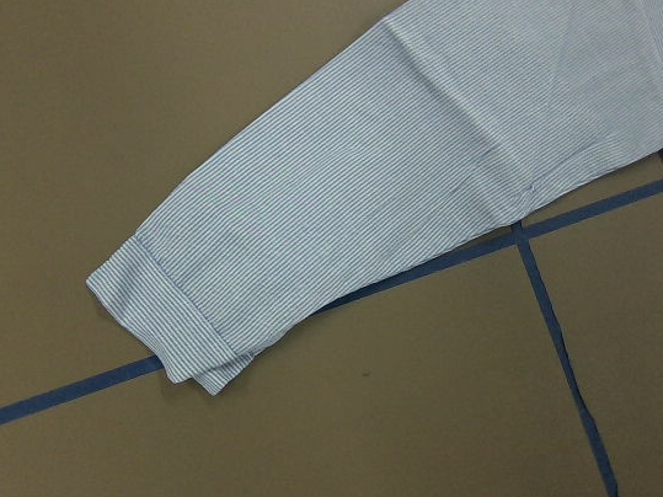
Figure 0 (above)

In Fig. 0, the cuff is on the left.
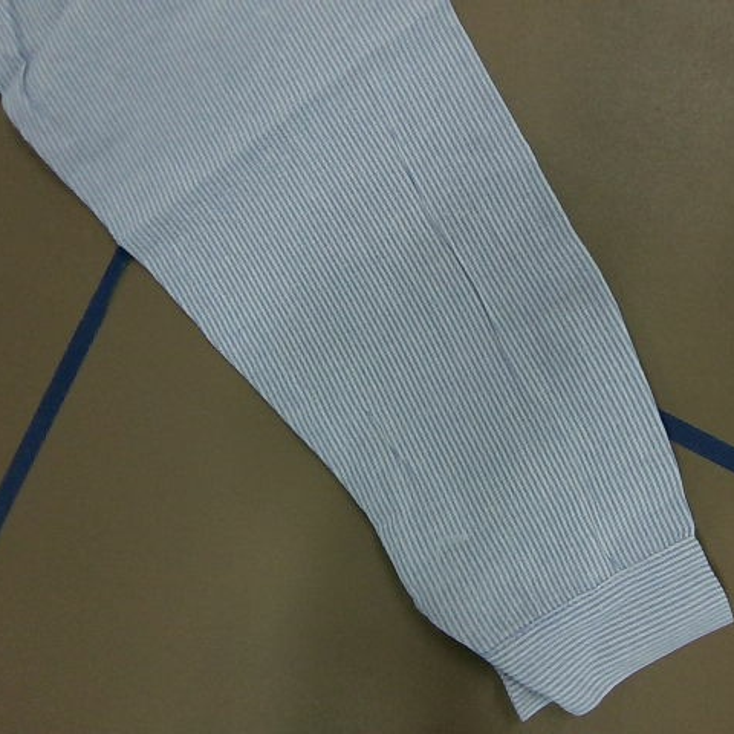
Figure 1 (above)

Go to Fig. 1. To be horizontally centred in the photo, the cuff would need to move left.
